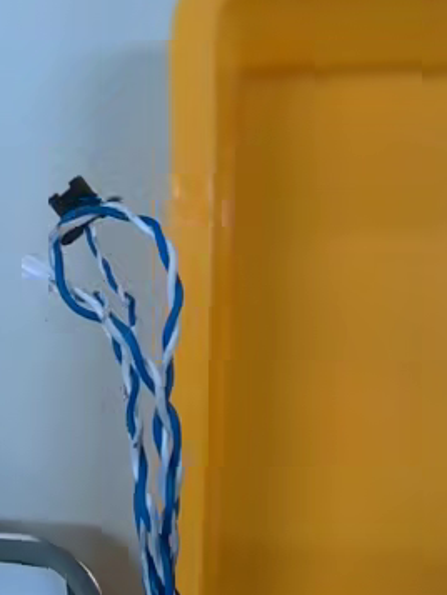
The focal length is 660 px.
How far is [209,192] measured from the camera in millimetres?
242

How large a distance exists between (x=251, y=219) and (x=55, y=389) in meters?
0.12

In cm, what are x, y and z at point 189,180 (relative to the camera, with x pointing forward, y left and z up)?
(24.2, 1.3, 4.2)

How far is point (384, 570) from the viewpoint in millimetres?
297

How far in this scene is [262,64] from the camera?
30.3 cm

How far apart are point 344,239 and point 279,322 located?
0.05m

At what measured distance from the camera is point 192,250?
241 mm

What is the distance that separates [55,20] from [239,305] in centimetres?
15.8

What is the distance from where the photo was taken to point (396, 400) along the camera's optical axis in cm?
29.9

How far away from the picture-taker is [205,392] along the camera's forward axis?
0.24m

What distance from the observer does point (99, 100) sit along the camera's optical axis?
12.20 inches

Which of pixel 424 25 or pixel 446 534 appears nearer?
pixel 424 25

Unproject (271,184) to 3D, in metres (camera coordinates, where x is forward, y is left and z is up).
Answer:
(0.305, -0.021, 0.050)

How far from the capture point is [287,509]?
299 mm

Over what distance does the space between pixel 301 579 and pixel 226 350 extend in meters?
0.11

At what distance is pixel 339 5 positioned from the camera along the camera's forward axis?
256mm

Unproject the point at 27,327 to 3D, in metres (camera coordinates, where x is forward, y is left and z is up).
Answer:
(0.307, 0.093, -0.014)

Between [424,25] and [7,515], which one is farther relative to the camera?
[7,515]

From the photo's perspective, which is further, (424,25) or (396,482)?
(396,482)
